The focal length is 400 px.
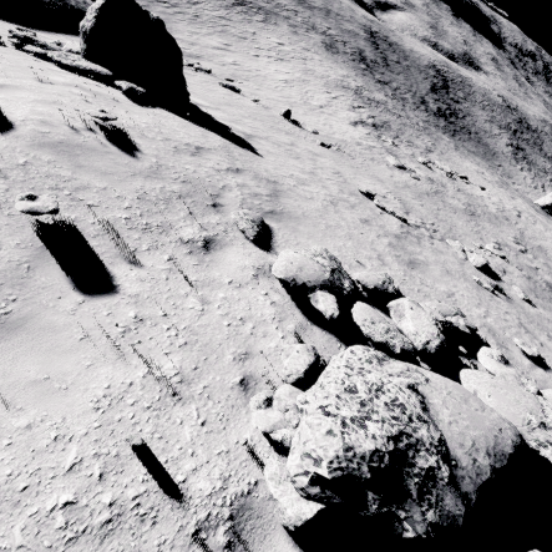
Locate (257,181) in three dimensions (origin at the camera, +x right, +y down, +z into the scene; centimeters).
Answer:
(-45, -238, 987)

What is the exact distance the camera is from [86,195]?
629cm

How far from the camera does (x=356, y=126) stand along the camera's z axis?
30.2 metres

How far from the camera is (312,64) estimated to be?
40.4 meters

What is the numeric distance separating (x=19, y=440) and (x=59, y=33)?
22.6m

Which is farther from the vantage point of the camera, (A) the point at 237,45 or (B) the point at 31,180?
(A) the point at 237,45

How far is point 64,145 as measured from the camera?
6.92 meters

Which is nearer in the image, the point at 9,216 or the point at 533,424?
the point at 533,424

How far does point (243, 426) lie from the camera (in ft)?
13.3

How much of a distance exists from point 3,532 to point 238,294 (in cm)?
348

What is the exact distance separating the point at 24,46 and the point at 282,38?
121ft

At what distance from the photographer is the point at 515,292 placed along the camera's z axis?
44.3 ft

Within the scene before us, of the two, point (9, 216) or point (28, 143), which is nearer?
point (9, 216)

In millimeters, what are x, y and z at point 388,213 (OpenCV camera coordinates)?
(3997, -2229, 13981)

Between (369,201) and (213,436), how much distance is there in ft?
39.1

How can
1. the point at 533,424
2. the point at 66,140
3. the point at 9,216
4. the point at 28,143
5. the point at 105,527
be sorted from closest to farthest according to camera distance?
the point at 105,527 < the point at 533,424 < the point at 9,216 < the point at 28,143 < the point at 66,140

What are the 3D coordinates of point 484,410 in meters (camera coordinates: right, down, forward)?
(2.42, 1.55, 4.64)

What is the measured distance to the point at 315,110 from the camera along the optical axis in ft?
93.6

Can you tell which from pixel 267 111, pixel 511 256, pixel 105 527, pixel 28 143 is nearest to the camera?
pixel 105 527

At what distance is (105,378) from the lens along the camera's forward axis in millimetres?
4098

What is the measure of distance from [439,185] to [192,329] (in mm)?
24050

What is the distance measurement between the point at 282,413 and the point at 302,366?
0.66 meters

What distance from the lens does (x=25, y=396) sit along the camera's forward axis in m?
3.73
